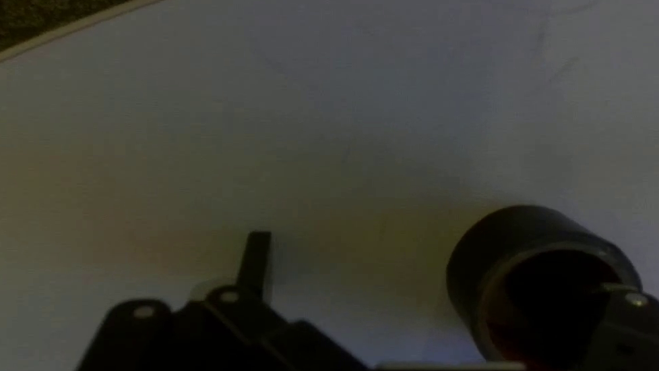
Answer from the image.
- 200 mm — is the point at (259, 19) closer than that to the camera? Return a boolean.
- True
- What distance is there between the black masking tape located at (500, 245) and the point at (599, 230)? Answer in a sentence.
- The distance is about 41 mm.
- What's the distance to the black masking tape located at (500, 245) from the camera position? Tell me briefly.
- Maybe 147 mm.
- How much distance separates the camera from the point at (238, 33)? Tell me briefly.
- Close to 144 mm.
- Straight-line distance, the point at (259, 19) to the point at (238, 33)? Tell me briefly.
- Close to 7 mm.
